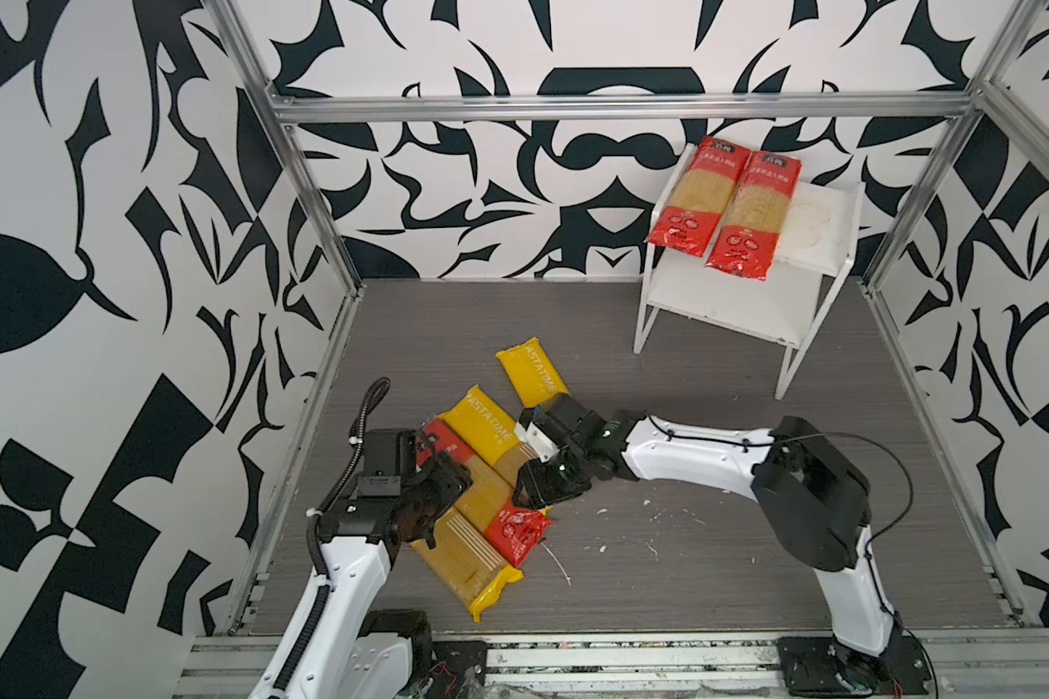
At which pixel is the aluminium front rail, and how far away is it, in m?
(1008, 665), 0.769 m
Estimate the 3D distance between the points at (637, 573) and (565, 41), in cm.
85.4
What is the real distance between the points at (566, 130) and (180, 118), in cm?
58.8
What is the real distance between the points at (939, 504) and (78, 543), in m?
1.201
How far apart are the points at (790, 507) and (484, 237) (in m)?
0.891
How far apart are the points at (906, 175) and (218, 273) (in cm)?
124.0
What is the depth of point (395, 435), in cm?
64.5
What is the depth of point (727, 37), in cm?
88.5
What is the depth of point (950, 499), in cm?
92.8
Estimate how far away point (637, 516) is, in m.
0.898
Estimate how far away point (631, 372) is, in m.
1.098
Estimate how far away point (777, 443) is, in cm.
55.1
